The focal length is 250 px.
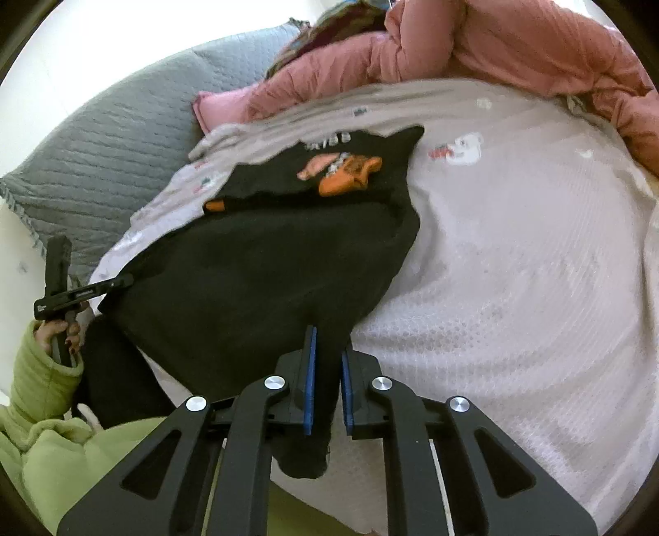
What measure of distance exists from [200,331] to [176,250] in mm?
181

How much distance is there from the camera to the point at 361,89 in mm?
532

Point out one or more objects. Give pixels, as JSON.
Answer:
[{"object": "grey quilted cushion", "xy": [124, 149]}]

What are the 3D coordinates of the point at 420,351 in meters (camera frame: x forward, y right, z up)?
(0.143, 0.057, -0.049)

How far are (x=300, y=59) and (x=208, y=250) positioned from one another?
2.243 feet

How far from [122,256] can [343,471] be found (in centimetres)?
68.3

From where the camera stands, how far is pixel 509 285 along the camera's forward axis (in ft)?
0.474

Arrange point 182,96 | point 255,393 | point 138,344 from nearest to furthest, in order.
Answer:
1. point 255,393
2. point 138,344
3. point 182,96

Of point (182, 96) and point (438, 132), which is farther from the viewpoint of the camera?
point (182, 96)

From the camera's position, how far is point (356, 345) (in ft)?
0.536

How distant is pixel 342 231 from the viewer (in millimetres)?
237

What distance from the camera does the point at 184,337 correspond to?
21.9 centimetres

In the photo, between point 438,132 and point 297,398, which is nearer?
point 297,398

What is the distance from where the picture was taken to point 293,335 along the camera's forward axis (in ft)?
0.563

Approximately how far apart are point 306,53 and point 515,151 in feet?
2.251

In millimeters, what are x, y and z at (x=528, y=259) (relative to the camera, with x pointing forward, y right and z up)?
(150, 155, 9)

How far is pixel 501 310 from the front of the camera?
136 millimetres

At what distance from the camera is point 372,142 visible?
35.3 centimetres
